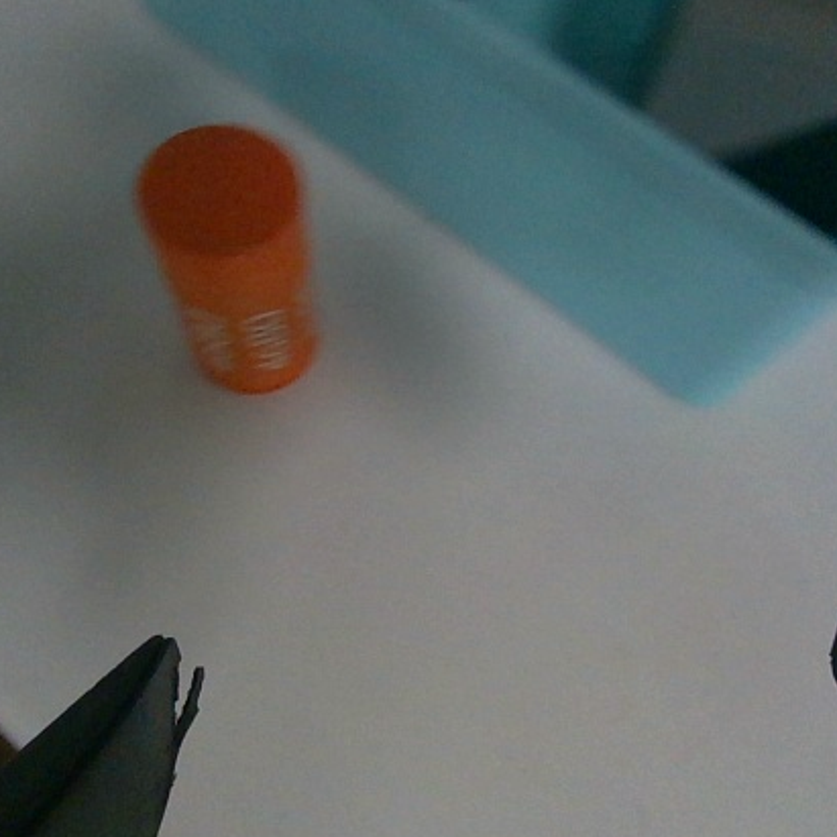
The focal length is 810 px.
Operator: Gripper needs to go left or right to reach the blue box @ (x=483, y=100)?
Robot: Right!
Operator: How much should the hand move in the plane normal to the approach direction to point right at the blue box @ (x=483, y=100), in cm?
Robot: The gripper should go 1.3 centimetres to the right and 4.3 centimetres up.
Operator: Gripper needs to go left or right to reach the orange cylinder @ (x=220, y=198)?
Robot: Left!
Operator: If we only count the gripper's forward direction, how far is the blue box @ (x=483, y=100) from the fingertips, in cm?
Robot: Roughly 18.0 centimetres ahead of the tips.
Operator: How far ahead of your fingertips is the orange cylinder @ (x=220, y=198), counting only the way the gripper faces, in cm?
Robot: About 15.4 centimetres along the axis.
